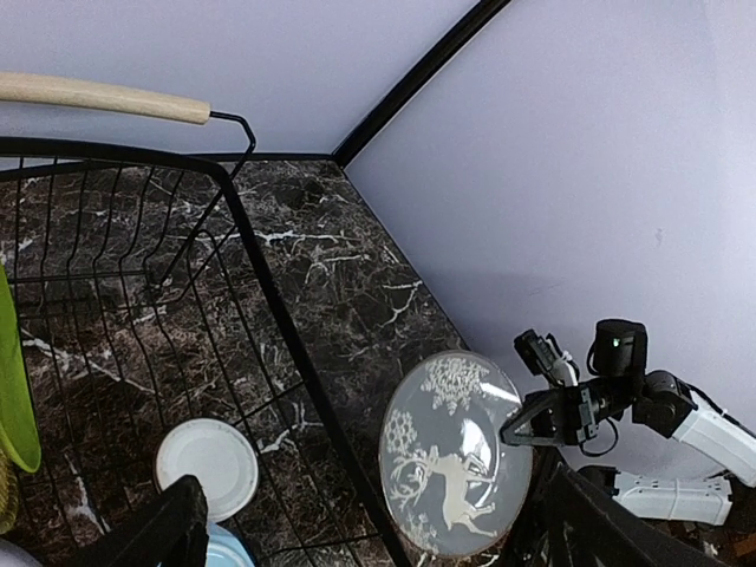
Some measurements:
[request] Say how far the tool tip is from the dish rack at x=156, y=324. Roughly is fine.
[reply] I estimate 34 cm.
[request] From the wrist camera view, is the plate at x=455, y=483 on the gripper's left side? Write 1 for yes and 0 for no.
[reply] 0
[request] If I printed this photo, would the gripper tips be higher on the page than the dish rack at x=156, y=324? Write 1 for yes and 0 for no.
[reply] 0.
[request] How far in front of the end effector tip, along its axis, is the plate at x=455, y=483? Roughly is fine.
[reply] 19 cm in the pointing direction.
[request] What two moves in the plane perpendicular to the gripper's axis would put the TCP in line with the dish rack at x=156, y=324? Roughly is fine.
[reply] It's 21 cm to the left and 9 cm down in the gripper's frame.
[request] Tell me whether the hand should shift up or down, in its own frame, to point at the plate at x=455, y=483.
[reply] For pointing at the plate at x=455, y=483, the required vertical shift in the gripper's frame is down.
